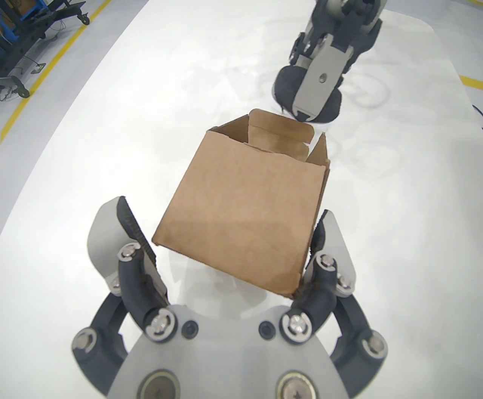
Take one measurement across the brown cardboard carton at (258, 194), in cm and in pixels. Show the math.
Actual size ≈ 8.1 cm
Endpoints: (188, 166), (315, 218)
Size in pixels = √((315 − 188)² + (218 − 166)²) = 137 px
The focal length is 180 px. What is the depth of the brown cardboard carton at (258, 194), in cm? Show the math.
Distance = focal length × actual size / size in pixels = 180 × 8.1 / 137 = 10.6 cm
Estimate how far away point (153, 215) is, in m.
0.188
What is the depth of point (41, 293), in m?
0.163
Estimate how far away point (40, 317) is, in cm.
15.5
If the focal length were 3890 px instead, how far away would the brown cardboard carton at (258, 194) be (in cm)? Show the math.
Distance = focal length × actual size / size in pixels = 3890 × 8.1 / 137 = 230.0 cm
